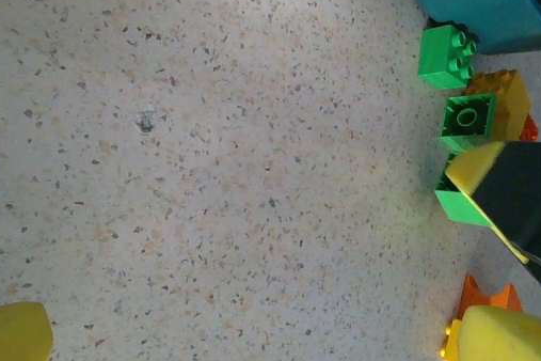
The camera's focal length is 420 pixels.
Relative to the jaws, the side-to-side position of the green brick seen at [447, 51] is 4.8 inches to the right.
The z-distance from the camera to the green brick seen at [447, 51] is 10.2 inches.
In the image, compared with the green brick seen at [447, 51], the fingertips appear lower.
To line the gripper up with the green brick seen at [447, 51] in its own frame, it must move 0.9 inches up.
